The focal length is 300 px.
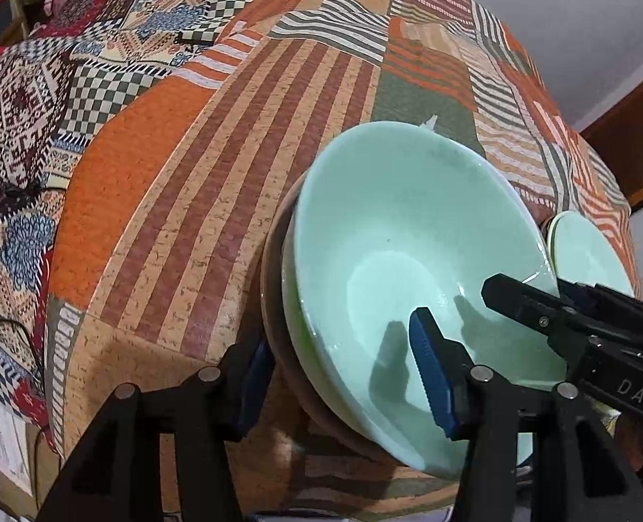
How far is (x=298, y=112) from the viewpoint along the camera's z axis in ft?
0.650

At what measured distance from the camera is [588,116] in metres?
1.445

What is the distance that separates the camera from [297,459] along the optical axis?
11.8 centimetres

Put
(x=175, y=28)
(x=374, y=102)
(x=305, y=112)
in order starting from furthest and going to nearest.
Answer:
(x=175, y=28) > (x=374, y=102) > (x=305, y=112)

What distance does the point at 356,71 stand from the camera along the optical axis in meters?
0.236

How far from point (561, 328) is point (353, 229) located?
10.5 centimetres

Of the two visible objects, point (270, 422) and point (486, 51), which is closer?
point (270, 422)

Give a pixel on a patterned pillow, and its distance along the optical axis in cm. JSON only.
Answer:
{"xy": [160, 18], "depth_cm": 30.7}

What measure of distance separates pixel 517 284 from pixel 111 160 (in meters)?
0.244

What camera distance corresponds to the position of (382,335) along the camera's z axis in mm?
131

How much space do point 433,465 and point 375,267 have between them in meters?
0.092

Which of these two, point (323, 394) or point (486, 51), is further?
point (486, 51)

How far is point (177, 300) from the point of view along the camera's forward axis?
0.133 meters

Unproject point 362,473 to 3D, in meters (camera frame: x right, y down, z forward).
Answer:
(0.017, 0.104, 0.120)

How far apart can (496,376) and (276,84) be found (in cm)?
23.6

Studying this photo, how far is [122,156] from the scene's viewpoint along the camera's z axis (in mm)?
157

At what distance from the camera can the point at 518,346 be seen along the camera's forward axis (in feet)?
0.437

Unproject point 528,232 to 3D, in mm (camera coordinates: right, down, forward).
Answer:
(115, -14, 140)
